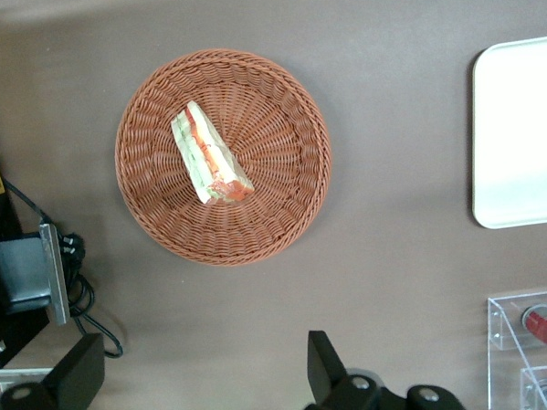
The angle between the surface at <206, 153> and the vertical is 50 degrees.
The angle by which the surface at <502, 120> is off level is 0 degrees.
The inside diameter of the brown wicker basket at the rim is 27 centimeters.
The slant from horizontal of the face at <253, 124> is 5 degrees.
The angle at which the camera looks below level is 75 degrees.
